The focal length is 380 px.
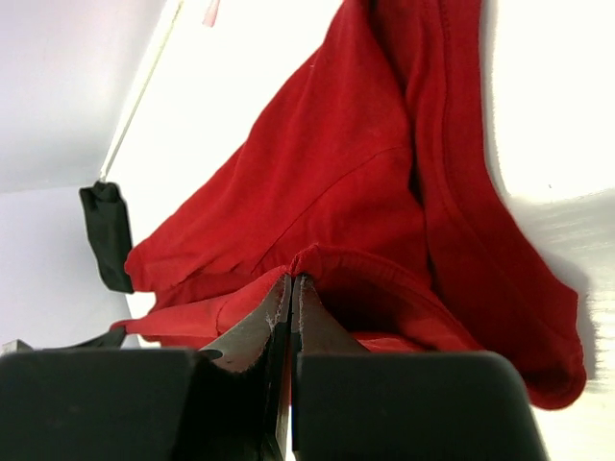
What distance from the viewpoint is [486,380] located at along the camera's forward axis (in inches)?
1.26

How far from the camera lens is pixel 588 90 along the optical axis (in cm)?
14.4

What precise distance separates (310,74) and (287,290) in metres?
0.17

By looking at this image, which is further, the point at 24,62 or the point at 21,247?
the point at 21,247

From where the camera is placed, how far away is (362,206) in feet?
0.75

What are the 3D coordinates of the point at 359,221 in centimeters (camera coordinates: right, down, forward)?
(3.1, -0.7, 23.5)

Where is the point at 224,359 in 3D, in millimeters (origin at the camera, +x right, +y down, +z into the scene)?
(-16, 23, 70)

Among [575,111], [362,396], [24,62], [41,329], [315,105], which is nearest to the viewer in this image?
[362,396]

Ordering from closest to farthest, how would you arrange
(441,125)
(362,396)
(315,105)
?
(362,396) < (441,125) < (315,105)

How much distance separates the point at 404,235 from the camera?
0.699 feet

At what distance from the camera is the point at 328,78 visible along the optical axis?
0.751 feet

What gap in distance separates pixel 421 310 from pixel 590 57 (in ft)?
0.38

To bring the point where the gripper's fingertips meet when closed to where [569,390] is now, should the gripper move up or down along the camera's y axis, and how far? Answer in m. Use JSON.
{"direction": "down", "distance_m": 0.050}

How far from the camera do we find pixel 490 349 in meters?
0.19

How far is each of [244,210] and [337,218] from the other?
0.13m

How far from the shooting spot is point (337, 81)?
22.2 cm

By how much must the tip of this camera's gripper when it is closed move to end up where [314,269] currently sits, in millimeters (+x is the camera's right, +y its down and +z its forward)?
(7, -5, -4)

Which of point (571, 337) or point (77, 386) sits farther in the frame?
point (571, 337)

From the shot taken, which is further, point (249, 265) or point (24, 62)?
point (24, 62)

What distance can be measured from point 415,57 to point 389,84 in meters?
0.02

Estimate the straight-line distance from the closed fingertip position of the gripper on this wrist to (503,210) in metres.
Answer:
0.10

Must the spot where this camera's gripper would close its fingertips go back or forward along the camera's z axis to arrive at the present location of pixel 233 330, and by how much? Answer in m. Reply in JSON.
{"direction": "back", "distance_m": 0.059}

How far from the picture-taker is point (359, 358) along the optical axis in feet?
0.11

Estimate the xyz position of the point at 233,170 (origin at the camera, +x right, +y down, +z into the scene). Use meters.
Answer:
(-0.071, -0.059, 0.354)

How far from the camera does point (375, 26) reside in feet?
0.67

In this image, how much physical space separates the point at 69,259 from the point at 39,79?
0.50 m

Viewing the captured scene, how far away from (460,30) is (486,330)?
0.14 meters
